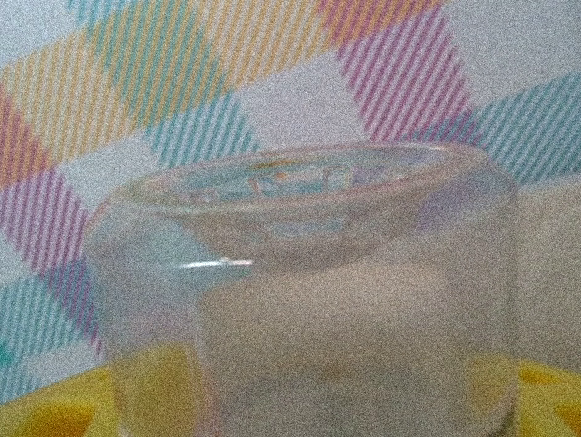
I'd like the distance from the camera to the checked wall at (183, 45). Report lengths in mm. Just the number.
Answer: 376
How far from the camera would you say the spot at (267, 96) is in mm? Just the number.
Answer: 390
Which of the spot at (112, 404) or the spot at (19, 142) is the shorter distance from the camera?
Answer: spot at (112, 404)
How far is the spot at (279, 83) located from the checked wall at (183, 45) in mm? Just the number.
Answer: 80
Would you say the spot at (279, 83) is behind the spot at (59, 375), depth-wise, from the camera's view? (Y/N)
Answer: N.
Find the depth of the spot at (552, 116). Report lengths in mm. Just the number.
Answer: 378
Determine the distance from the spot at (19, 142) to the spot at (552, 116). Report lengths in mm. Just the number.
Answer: 449
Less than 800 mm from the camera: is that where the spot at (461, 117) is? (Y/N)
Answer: Y.
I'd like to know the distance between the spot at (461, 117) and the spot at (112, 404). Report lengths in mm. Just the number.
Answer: 370
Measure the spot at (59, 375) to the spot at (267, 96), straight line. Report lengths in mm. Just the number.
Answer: 392
